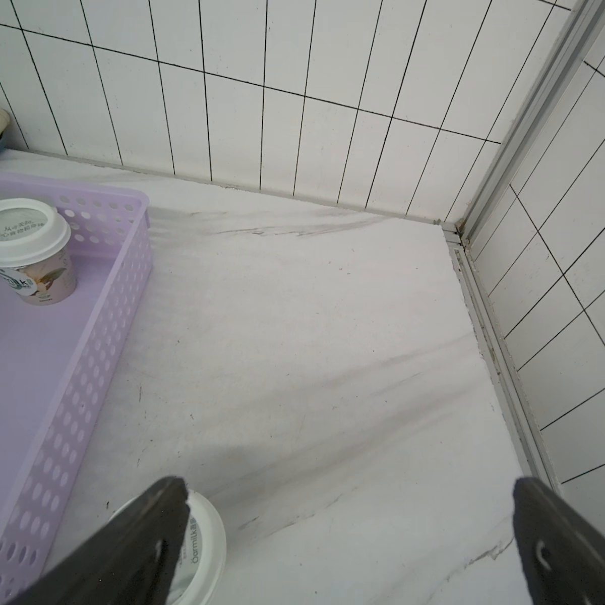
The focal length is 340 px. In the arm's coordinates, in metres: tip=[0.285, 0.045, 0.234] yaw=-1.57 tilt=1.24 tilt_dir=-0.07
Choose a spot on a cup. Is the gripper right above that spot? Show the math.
Cup: pixel (203, 545)
Spot straight below the gripper: (286, 592)
Offset right in the picture: about -0.056 m
Offset up in the picture: about 0.012 m
Picture right, in the arm's axes = (cos(yaw), sin(yaw)) = (cos(-1.57), sin(-1.57)) = (0.001, -1.000)
Picture up, in the arm's axes = (-sin(yaw), cos(yaw)) = (1.000, 0.001)
Move = offset right * picture right + offset up * picture up = -0.056 * (0.001, -1.000) + 0.012 * (1.000, 0.001) = (0.012, 0.056) m
Target = tip + move = (0.285, 0.045) + (0.012, 0.056) = (0.297, 0.101) m
Length of the move = sqrt(0.012^2 + 0.056^2) = 0.057 m
Lined up (within 0.02 m)? 0.057 >= 0.02, so no
